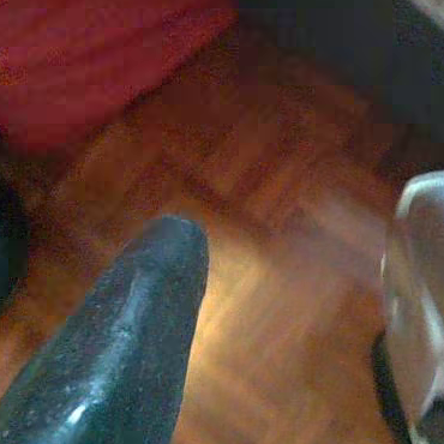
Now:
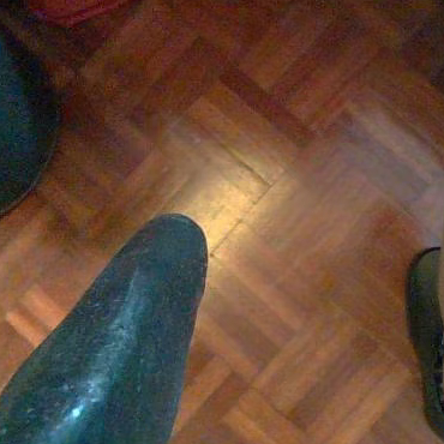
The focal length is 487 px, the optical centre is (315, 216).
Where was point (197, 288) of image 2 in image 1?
on the gripper
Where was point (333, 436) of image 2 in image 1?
out of view
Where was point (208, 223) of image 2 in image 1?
hidden
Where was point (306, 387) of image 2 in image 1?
out of view
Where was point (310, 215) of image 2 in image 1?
[275, 307]
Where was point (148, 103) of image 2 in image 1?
[115, 217]
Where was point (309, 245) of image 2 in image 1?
[276, 336]
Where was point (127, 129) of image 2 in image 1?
[96, 242]
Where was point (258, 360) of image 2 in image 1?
out of view
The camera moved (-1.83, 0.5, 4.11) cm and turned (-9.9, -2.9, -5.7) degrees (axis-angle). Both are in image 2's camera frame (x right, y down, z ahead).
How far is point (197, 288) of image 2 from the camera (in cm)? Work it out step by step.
Match in image 1: it moves with the camera, so can't triangulate
Depth ≈ 8.9 cm
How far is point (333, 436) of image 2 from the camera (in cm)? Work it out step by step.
Match in image 1: out of view, so can't triangulate
Depth ≈ 52.6 cm
